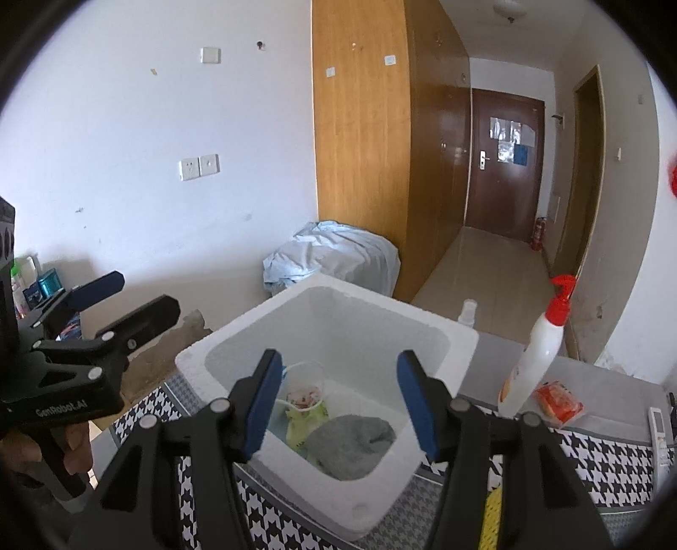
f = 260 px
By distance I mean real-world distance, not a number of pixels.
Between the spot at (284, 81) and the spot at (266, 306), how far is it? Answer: 137.3 cm
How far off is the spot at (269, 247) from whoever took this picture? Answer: 135.5 cm
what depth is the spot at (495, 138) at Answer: 253.8 cm
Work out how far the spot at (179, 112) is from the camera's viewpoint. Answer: 69.1 cm
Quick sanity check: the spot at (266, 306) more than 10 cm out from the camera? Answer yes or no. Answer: yes
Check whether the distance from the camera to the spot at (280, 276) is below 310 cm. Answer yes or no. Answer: yes
